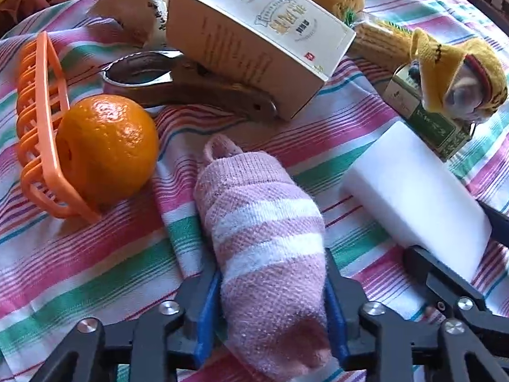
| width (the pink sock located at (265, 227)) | 4 cm |
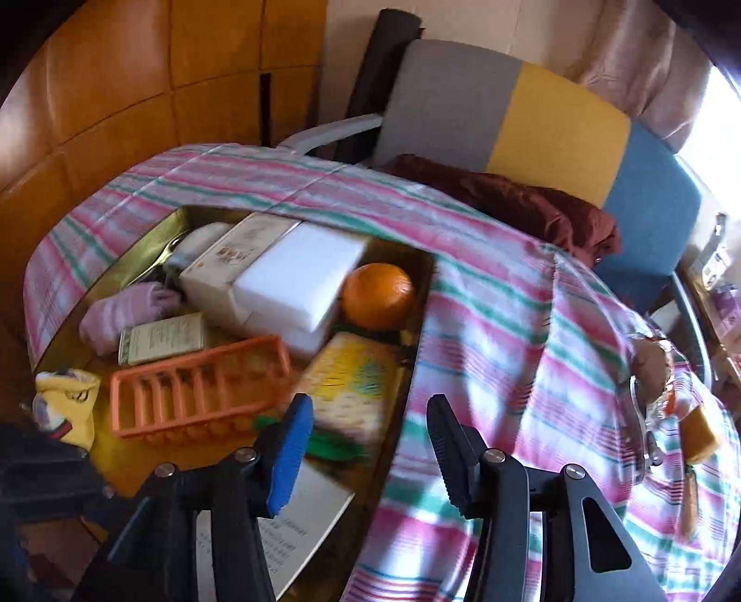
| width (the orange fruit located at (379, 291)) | 5 cm |
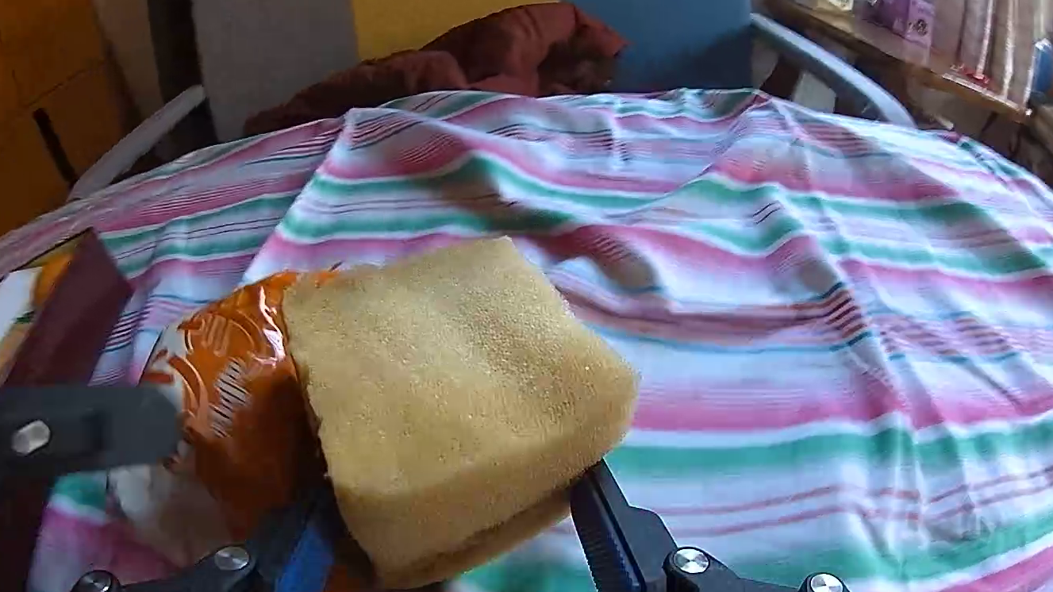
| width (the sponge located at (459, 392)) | 6 cm |
